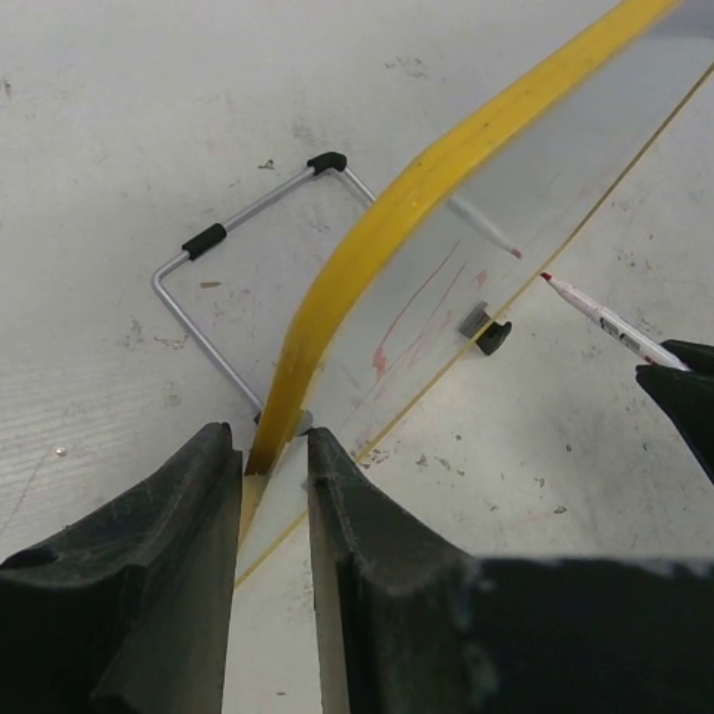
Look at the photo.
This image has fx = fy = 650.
the marker at x=612, y=320 lateral displacement from the gripper axis: right: 17.1 centimetres
the marker at x=612, y=320 approach depth from the gripper tips: 15.1 centimetres
